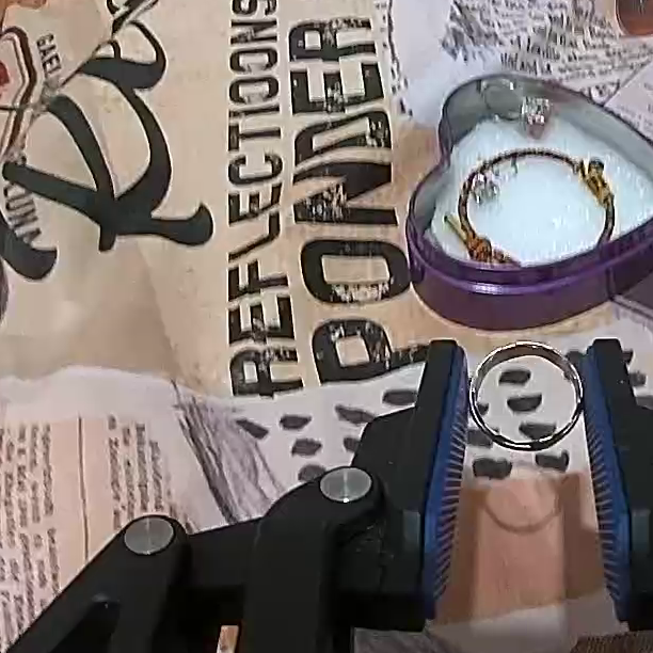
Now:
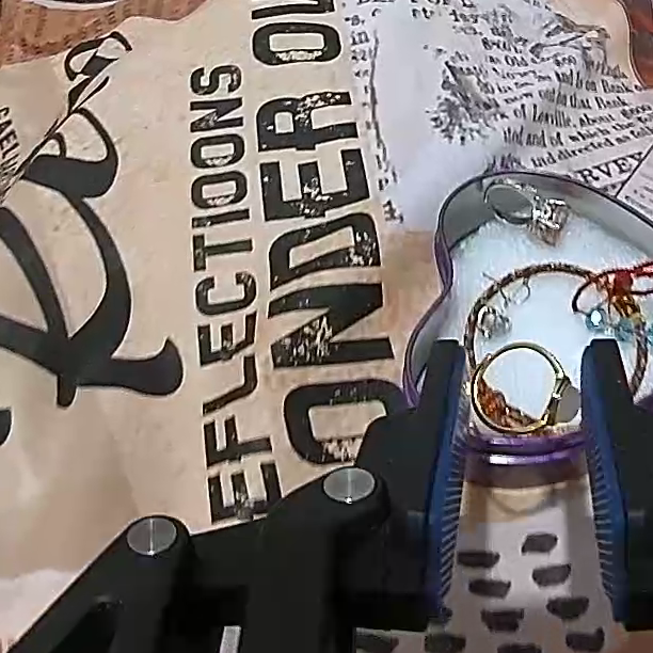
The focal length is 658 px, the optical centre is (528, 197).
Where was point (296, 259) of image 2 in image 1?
[318, 143]
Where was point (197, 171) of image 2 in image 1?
[235, 74]
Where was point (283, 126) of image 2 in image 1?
[311, 43]
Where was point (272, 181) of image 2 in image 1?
[300, 85]
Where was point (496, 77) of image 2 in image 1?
[497, 15]
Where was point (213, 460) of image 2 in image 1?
[235, 295]
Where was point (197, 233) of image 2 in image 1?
[233, 122]
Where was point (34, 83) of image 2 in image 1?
[78, 15]
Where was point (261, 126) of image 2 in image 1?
[293, 42]
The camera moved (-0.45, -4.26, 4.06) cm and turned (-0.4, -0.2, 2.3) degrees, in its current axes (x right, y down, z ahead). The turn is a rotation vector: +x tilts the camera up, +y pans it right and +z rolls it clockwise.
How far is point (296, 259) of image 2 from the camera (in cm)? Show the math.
In image 1: (318, 143)
Lens distortion: too large to triangulate
Depth by eye: about 22.1 cm
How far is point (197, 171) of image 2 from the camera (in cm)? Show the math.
In image 1: (235, 74)
Lens distortion: too large to triangulate
Depth by eye: about 23.7 cm
